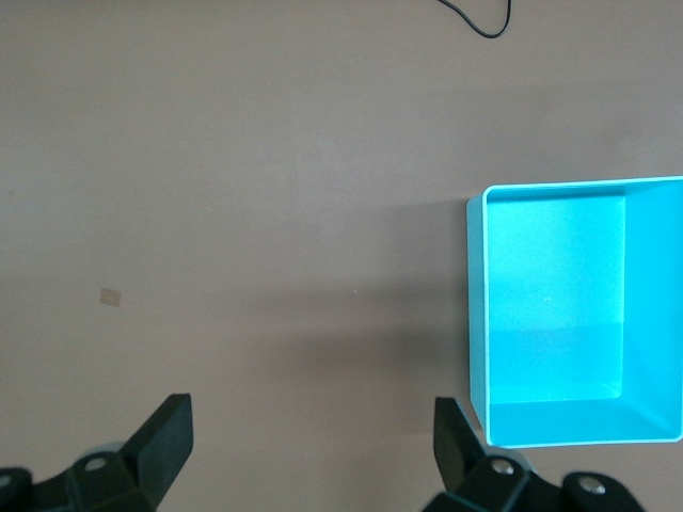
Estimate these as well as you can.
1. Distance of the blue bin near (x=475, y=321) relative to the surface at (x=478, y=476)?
18.4in
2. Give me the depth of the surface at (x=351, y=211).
22.7in
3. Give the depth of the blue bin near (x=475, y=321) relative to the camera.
21.6in
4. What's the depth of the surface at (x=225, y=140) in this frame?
22.5in
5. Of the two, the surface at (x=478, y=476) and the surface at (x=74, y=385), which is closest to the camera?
the surface at (x=478, y=476)
